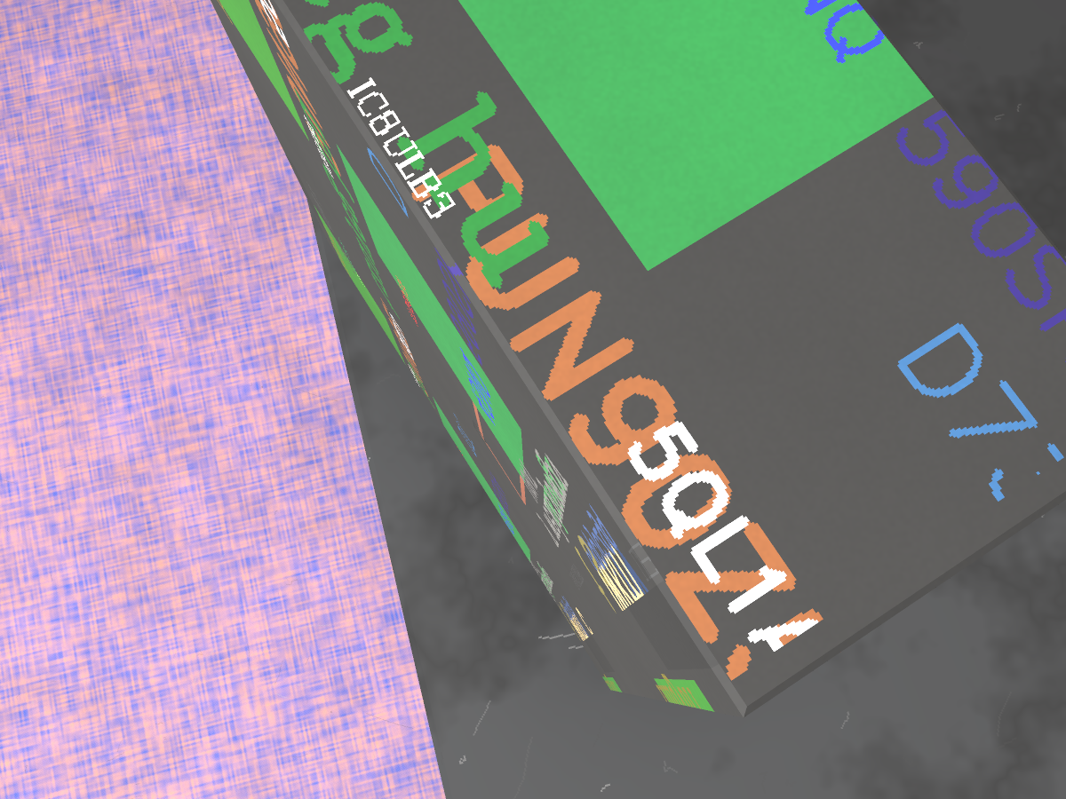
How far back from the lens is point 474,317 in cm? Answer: 12.5 centimeters
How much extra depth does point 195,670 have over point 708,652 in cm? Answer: 81.0 centimeters
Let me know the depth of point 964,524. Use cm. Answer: 11.4 centimeters
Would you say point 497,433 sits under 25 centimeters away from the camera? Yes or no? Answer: Yes
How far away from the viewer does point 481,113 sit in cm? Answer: 12.5 centimeters
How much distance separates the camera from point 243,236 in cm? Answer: 101.2 centimeters
